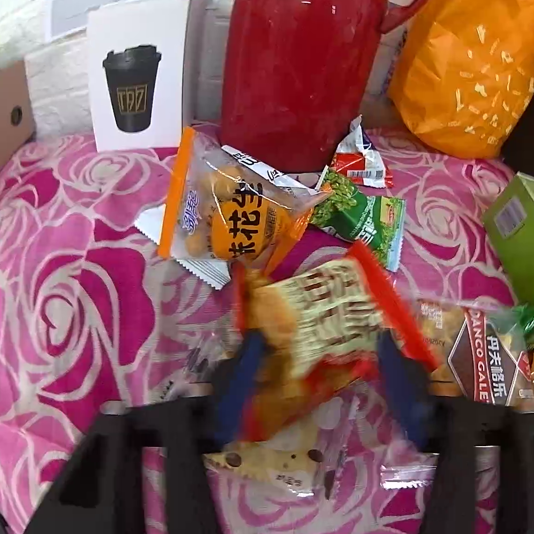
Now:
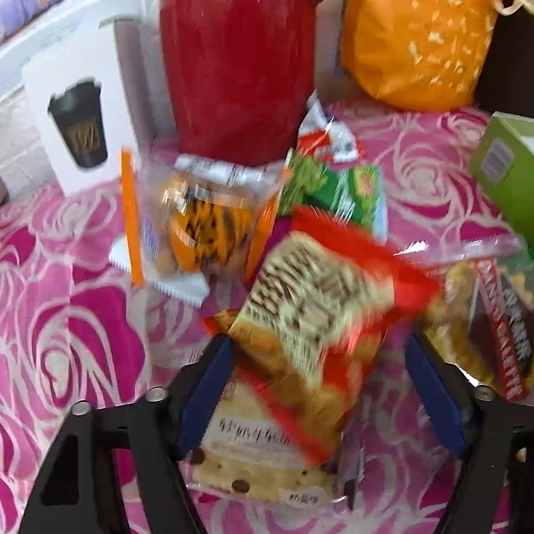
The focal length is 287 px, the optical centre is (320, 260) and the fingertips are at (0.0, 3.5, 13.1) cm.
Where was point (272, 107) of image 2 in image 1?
[317, 118]
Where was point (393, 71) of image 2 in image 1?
[435, 112]
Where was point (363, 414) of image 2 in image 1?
[349, 418]
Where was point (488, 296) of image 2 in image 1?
[473, 336]
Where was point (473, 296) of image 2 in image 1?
[460, 332]
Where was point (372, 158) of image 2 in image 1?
[397, 189]
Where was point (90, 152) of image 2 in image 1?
[134, 115]
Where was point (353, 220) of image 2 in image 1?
[372, 244]
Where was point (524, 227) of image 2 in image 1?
[521, 284]
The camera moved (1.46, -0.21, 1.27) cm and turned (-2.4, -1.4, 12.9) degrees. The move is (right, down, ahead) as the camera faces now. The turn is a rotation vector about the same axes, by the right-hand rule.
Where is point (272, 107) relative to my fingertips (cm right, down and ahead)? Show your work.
Same point in image 1: (317, 118)
Lens distortion: too large to triangulate
Estimated depth ≈ 20.2 cm
Right of the camera ≈ -3.8 cm
Down from the camera ≈ -12.2 cm
From the fingertips = (right, down, depth) − fingertips = (-3.8, -12.2, 20.2) − (0.0, 3.5, 13.1) = (-3.8, -15.7, 7.1) cm
Would closing now pinch that exact spot? no
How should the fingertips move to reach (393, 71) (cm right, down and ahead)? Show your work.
Same point in image 1: (435, 112)
Lens distortion: noticeable, but triangulation still works here
Without the rotation = (435, 112) rotated by (2.4, 1.4, -12.9) degrees = (407, 71)
Disparity in x = 407 − 393 = 14 px
Pixels from centre = 407 − 320 = 87 px
Depth = (focal length × move right − pixels from centre × move ahead) ÷ disparity = (287 × 1.46 − 87 × 1.27) ÷ 14 = (419.02 − 110.49) ÷ 14 = 308.53 ÷ 14 = 22.0 cm
Right of the camera ≈ 6.9 cm
Down from the camera ≈ -17.7 cm
From the fingertips = (right, down, depth) − fingertips = (6.9, -17.7, 22.0) − (0.0, 3.5, 13.1) = (6.9, -21.2, 8.9) cm
Would closing now pinch that exact spot? no
